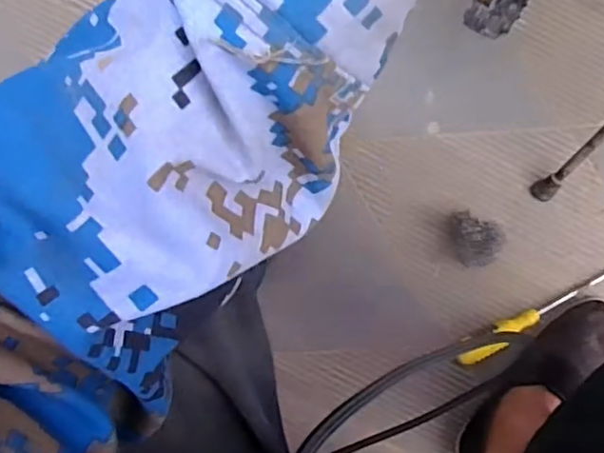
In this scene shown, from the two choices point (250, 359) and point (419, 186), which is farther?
point (419, 186)

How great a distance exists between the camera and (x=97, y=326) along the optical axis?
17.9cm

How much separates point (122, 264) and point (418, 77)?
2.014 ft

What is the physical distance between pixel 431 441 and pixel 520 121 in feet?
1.349

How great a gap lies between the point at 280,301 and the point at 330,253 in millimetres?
82

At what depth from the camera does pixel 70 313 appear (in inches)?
6.92

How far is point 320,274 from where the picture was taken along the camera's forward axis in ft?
2.424

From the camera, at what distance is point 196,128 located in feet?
0.572

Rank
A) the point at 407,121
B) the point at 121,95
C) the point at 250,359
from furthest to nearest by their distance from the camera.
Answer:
the point at 407,121
the point at 250,359
the point at 121,95

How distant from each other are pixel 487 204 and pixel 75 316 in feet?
2.136

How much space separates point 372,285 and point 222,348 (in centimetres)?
44.7

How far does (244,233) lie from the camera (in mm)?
198

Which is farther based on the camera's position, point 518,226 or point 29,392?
point 518,226

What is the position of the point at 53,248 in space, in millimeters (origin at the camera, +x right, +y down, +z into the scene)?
(-73, 7, 182)

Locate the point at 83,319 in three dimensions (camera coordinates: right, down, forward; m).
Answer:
(-0.062, 0.026, 0.176)

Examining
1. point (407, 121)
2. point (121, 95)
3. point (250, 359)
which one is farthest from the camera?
point (407, 121)

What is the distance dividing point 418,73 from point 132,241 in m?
0.609

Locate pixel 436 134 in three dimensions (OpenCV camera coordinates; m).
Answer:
(0.163, -0.111, 0.755)

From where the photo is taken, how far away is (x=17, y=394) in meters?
0.189

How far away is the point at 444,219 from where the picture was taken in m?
0.753

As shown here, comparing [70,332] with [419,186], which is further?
[419,186]

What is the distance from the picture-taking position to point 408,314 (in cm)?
76.3

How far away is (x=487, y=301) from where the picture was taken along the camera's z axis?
0.759m
